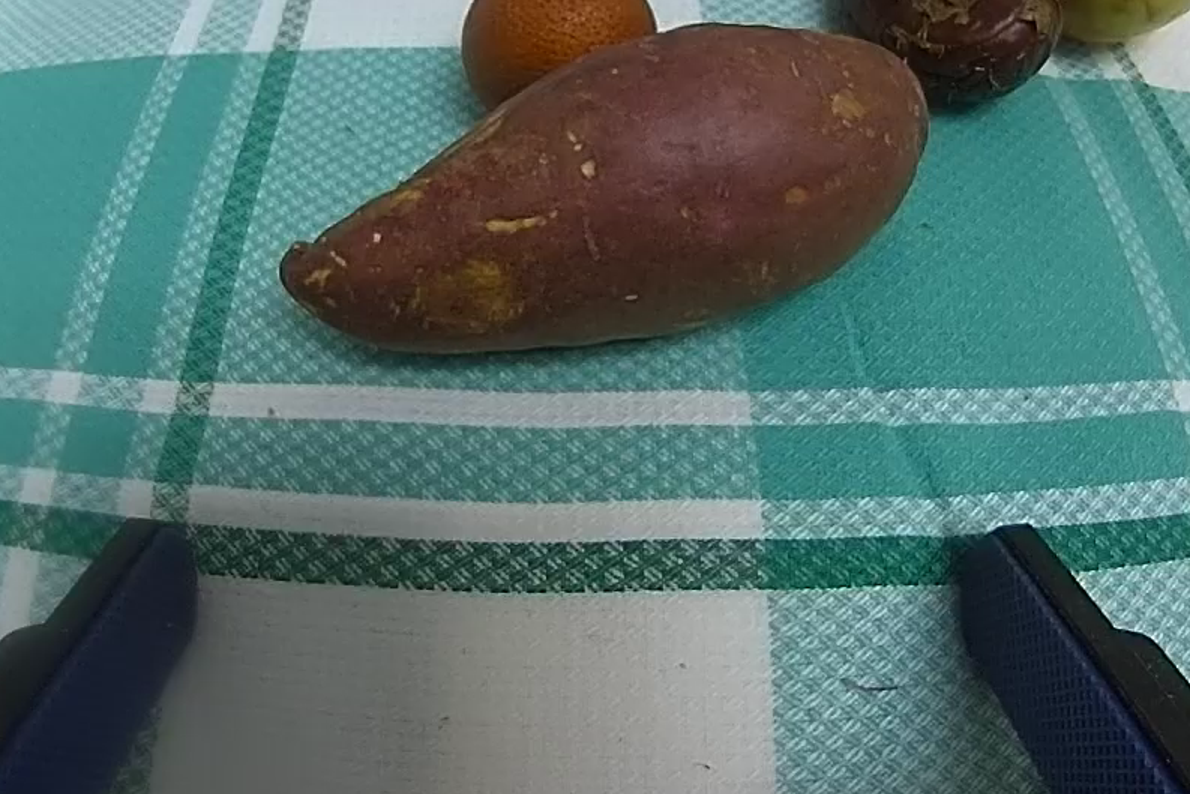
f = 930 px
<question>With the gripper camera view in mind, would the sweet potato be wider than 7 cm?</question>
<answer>No</answer>
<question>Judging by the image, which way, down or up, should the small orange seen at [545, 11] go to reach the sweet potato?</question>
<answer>Down</answer>
